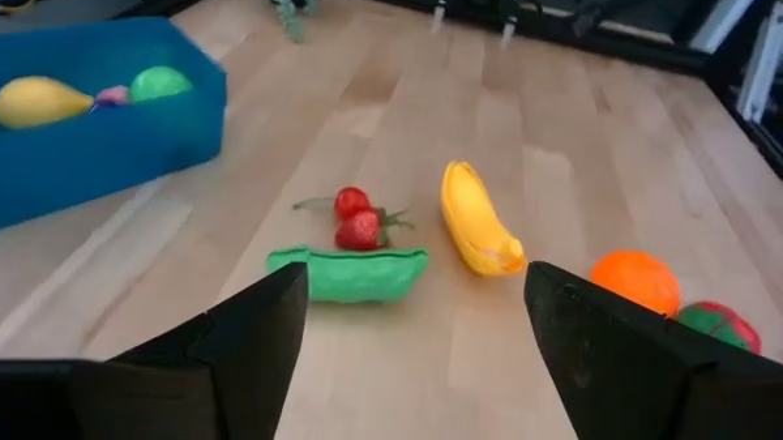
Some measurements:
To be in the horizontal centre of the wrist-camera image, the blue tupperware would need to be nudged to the right.
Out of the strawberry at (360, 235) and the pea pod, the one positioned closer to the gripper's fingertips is the pea pod.
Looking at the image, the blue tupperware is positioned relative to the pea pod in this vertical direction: up.
